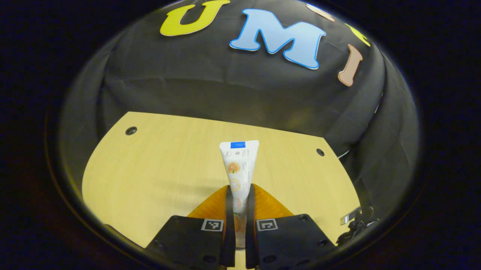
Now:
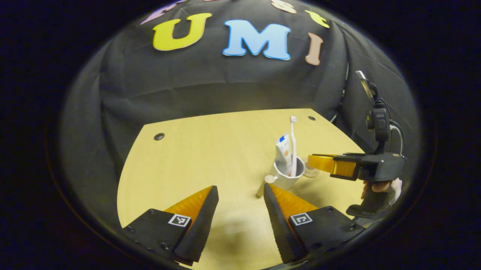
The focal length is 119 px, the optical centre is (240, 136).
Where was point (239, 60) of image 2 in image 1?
[248, 57]
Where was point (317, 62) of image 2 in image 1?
[350, 82]
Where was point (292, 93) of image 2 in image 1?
[307, 114]
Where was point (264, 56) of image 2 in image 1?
[284, 57]
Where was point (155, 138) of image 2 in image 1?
[128, 130]
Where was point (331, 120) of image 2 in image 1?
[340, 157]
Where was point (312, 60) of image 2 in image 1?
[344, 79]
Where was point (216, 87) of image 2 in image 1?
[210, 86]
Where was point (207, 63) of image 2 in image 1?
[207, 54]
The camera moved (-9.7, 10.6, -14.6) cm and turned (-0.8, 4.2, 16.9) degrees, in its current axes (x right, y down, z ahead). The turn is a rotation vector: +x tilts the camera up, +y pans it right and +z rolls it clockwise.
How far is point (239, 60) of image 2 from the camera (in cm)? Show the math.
In image 1: (248, 57)
Lens distortion: too large to triangulate
Depth by eye ≈ 52.4 cm
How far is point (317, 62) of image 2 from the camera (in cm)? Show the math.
In image 1: (350, 82)
Lens distortion: too large to triangulate
Depth by eye ≈ 54.8 cm
